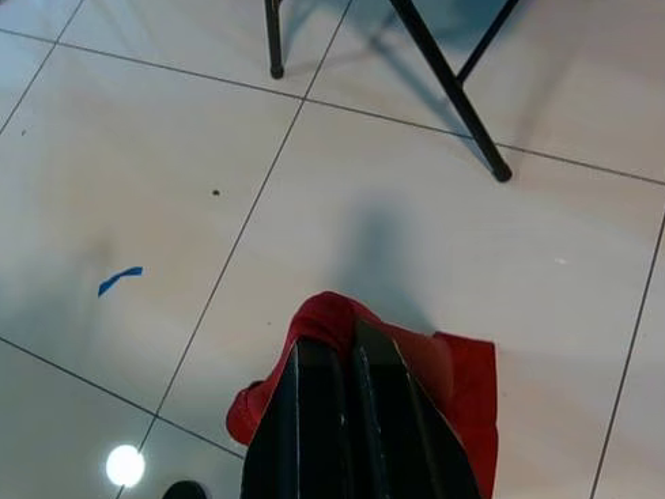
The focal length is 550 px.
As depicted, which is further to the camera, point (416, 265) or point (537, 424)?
point (416, 265)

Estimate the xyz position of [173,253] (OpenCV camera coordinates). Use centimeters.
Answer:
(-25.7, 0.7, 86.2)

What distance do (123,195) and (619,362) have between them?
782 mm

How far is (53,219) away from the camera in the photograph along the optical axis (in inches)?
36.26

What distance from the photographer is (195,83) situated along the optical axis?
0.971 meters

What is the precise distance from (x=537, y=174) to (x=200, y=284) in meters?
0.523

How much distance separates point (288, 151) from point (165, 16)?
1.346 ft

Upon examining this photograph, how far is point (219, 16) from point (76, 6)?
1.044 ft

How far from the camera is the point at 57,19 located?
1074 millimetres

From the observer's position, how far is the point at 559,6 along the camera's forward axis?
89.9cm

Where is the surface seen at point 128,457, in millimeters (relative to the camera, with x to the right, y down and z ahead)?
(-294, 300, 758)

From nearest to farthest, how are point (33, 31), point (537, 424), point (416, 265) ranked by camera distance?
point (537, 424) → point (416, 265) → point (33, 31)

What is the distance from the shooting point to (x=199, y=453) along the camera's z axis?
74.3 centimetres

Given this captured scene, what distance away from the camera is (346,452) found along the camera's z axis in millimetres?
72

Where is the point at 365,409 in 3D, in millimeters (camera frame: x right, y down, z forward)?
(4, 23, 77)

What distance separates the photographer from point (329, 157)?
0.875m

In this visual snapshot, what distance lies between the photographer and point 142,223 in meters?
0.890

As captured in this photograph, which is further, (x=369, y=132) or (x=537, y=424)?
(x=369, y=132)

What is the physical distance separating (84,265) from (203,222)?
8.45 inches

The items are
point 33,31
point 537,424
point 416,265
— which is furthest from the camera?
point 33,31

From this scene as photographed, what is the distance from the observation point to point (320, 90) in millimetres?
922

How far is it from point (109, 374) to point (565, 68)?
834 mm
